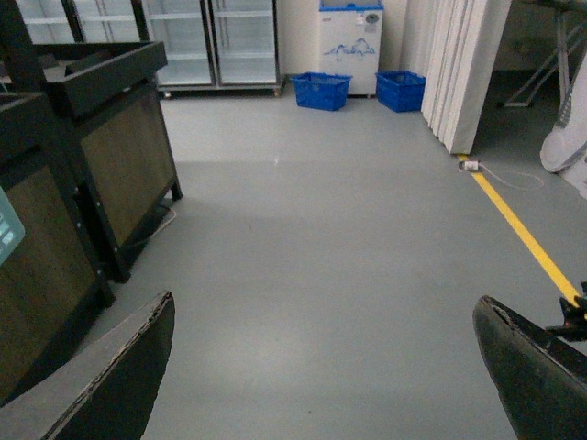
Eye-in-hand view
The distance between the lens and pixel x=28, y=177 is 876 mm.
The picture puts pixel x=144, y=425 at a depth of 85 mm.
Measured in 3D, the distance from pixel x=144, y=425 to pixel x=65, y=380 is 27 mm.
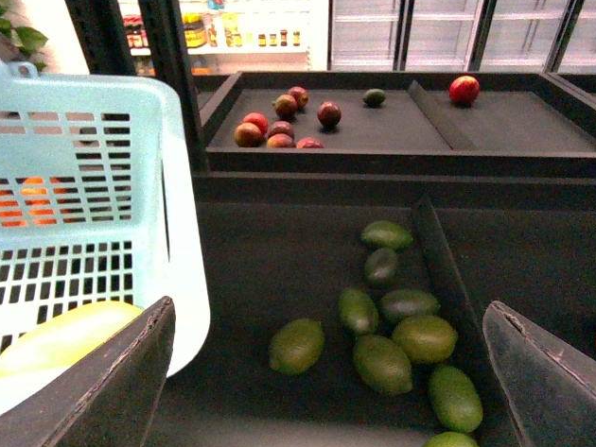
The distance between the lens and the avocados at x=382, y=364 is 473 mm.
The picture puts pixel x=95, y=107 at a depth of 333 mm.
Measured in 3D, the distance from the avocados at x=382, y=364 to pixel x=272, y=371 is 150 mm.
